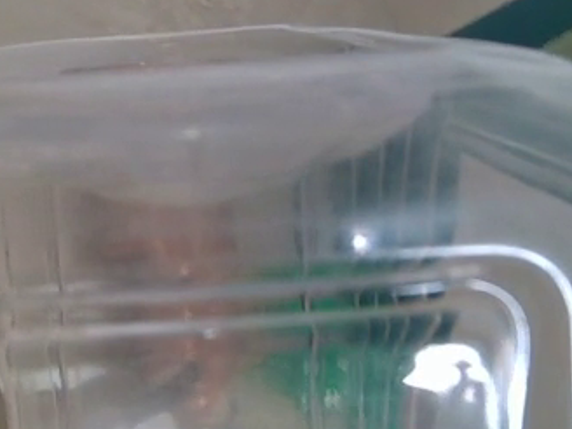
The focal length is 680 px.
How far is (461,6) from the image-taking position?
0.65 metres

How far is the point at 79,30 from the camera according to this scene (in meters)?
0.35

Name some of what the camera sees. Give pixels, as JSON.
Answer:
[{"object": "clear bottle", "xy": [164, 314]}]

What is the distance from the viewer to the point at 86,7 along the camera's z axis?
355 mm

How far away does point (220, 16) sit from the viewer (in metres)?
0.43
